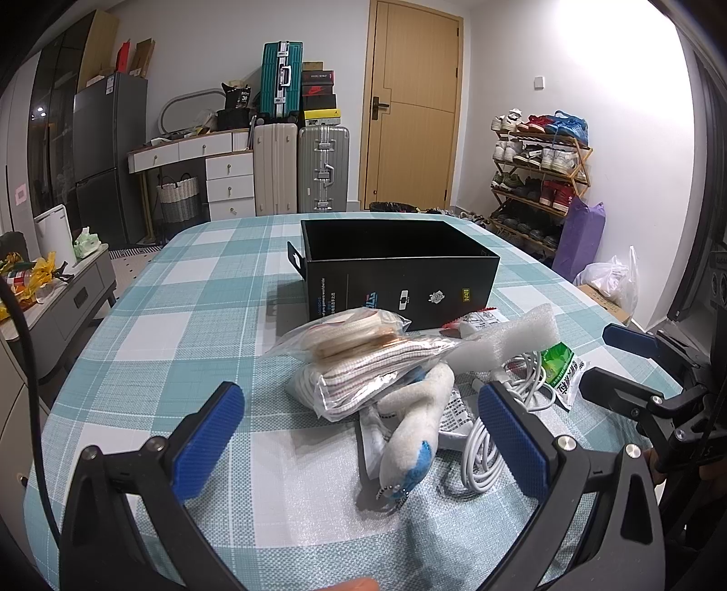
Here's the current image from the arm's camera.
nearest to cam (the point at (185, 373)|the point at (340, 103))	The point at (185, 373)
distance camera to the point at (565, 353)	205 millimeters
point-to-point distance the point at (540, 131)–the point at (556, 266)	784 millimeters
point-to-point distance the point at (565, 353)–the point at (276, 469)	252 millimeters
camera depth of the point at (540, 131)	1120 millimeters
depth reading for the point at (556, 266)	1238 millimeters
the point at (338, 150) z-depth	1687 millimeters
